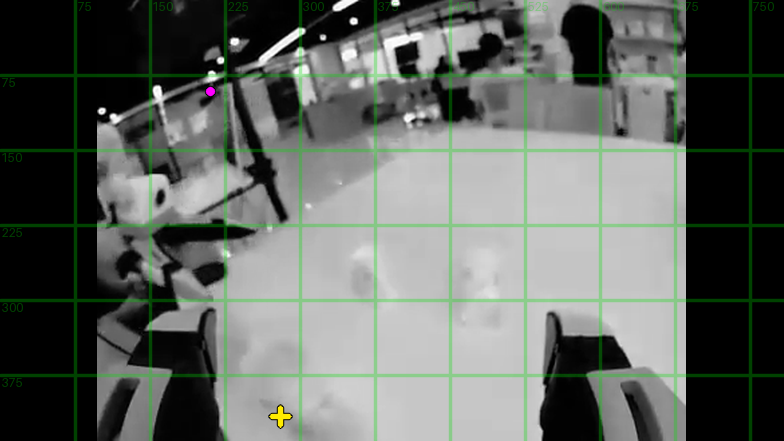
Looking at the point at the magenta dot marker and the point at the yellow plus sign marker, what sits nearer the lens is the point at the yellow plus sign marker.
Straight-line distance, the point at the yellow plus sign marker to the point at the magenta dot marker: 5.89 m.
